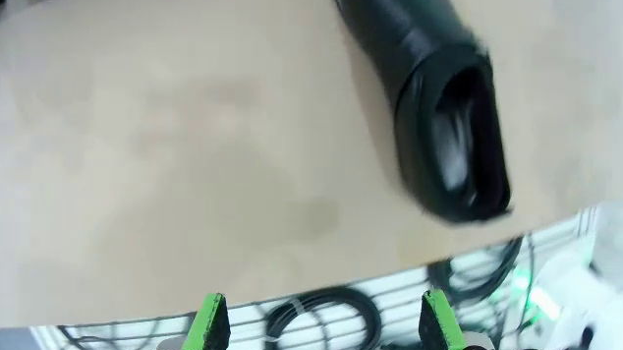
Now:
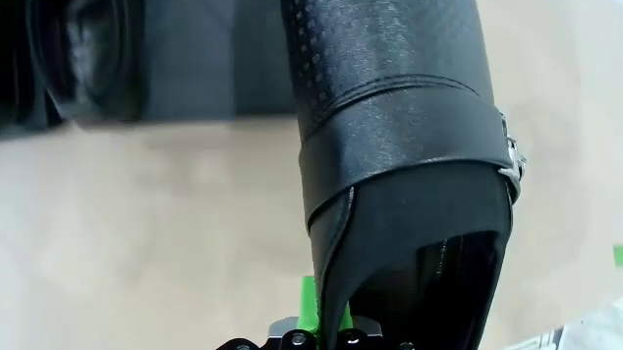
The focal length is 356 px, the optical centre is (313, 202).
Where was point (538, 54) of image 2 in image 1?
out of view
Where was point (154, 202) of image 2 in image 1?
[86, 57]
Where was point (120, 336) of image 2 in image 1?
[68, 240]
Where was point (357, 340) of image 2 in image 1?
on the gripper
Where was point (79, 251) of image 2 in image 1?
[13, 142]
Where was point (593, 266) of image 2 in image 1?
out of view
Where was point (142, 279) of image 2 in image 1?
[82, 158]
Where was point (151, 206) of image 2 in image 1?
[83, 64]
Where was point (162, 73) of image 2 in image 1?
out of view
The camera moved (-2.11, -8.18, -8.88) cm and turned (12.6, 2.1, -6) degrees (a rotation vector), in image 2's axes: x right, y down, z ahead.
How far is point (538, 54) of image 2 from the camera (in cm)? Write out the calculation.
In image 1: out of view, so can't triangulate
Estimated depth ≈ 39.9 cm
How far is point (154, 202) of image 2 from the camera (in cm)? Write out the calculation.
In image 1: (86, 57)
Lens distortion: too large to triangulate
Estimated depth ≈ 32.9 cm
